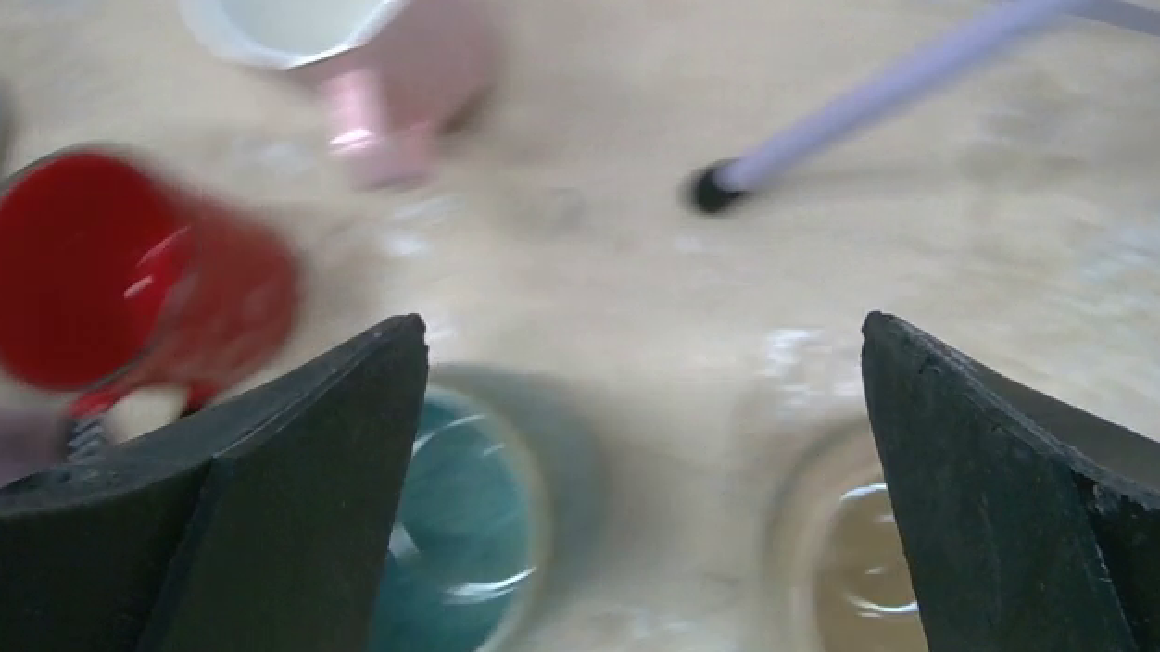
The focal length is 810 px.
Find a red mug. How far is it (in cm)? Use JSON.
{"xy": [132, 280], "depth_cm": 34.4}
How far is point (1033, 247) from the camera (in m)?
0.329
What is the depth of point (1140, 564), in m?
0.066
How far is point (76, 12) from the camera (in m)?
0.398
